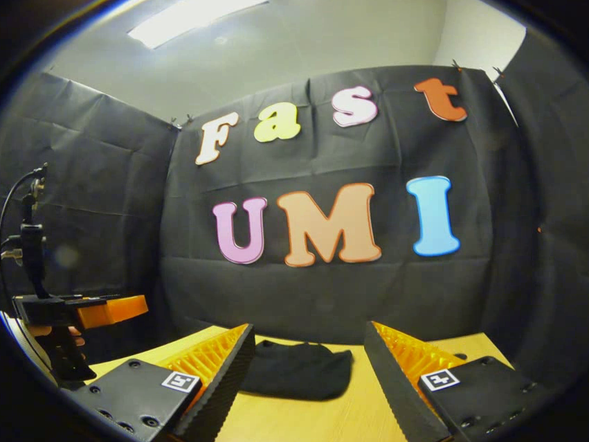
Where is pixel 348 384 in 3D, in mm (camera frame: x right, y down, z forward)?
(132, 459, 417)

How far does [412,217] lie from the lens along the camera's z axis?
2.244 feet

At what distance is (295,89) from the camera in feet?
3.10

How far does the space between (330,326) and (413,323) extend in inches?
11.67

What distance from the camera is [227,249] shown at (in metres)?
0.90

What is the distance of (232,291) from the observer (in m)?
0.86

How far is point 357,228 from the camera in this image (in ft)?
2.41

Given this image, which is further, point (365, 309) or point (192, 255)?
point (192, 255)

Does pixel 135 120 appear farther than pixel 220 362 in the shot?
Yes

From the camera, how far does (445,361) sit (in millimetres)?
71

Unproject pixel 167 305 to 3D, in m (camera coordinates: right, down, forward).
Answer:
(-0.687, 0.487, 1.006)

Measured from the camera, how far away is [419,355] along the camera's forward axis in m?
0.08

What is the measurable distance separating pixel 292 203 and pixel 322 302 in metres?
0.42

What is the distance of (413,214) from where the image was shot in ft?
2.24

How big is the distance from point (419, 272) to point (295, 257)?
1.415ft

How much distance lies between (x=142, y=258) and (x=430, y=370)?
4.043 feet

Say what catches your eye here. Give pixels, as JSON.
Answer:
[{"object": "garment", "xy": [300, 378]}]

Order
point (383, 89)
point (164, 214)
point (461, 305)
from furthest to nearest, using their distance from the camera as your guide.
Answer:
point (164, 214), point (383, 89), point (461, 305)
